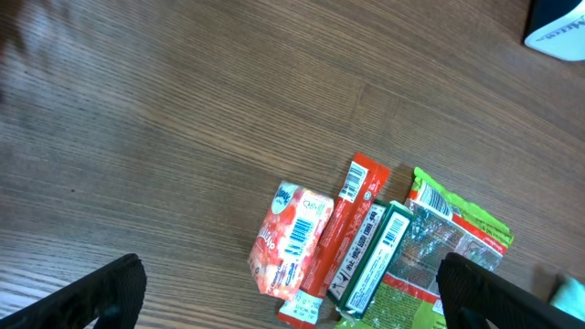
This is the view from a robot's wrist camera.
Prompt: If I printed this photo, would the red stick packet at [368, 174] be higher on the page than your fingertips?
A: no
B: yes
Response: B

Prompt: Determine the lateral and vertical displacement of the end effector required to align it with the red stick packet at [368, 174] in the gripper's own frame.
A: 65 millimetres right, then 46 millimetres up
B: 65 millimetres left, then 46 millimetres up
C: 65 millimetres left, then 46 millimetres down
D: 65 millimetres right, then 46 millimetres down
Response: D

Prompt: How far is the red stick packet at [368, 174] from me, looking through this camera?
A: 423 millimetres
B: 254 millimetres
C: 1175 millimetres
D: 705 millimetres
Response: B

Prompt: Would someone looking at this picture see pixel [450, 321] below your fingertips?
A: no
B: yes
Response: B

